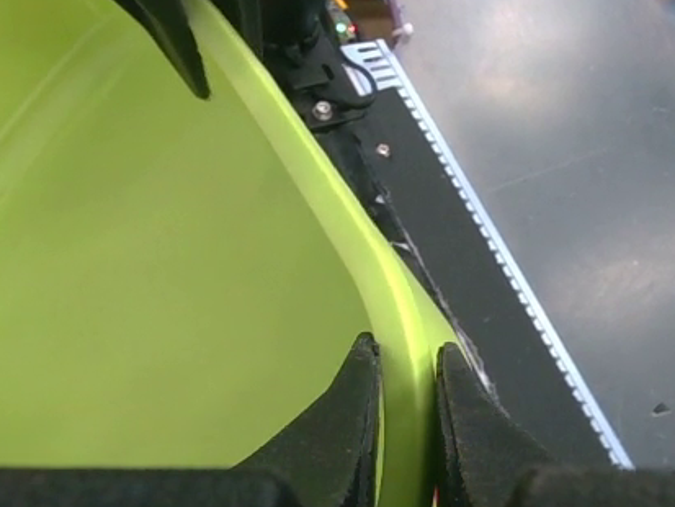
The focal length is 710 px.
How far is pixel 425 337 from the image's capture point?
0.124 meters

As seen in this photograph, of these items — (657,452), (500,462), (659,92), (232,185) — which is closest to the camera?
(500,462)

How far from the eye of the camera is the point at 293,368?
0.186 metres

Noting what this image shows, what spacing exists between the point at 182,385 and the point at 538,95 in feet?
1.427

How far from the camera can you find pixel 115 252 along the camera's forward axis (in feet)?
0.755

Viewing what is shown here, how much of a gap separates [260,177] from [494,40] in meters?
0.426

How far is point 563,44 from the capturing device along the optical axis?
1.931 feet

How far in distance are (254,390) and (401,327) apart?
8.5 centimetres

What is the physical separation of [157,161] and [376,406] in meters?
0.141

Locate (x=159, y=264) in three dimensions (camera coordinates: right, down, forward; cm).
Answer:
(-5.3, 0.3, 22.0)

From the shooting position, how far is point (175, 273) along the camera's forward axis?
217 mm

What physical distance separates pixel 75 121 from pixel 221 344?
0.098 m

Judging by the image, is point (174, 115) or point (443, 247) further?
point (443, 247)

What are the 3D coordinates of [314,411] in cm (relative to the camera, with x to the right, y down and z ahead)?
(-0.3, 2.3, 10.3)

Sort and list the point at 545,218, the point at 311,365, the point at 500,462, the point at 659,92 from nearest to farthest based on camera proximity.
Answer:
the point at 500,462 < the point at 311,365 < the point at 545,218 < the point at 659,92

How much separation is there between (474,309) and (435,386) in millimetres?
344

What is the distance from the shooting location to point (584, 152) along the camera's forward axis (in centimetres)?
54.3

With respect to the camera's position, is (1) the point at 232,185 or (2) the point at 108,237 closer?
(1) the point at 232,185

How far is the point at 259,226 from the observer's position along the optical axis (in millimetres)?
200

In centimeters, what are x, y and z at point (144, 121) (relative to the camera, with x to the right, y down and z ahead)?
(-6.0, -4.1, 22.9)

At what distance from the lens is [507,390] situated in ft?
1.438

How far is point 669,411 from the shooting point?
0.465 metres
